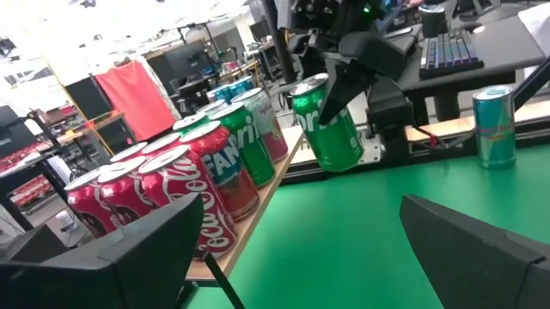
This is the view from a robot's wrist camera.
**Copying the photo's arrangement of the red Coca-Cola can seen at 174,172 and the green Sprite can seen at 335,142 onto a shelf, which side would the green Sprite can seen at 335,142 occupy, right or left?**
right

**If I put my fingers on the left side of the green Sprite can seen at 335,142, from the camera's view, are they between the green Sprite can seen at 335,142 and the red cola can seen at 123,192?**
yes

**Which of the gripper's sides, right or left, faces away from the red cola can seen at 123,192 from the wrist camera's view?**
right

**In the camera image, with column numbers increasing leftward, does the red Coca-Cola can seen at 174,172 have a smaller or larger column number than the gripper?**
larger

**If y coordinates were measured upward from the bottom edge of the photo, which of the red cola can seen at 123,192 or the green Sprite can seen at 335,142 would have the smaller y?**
the red cola can

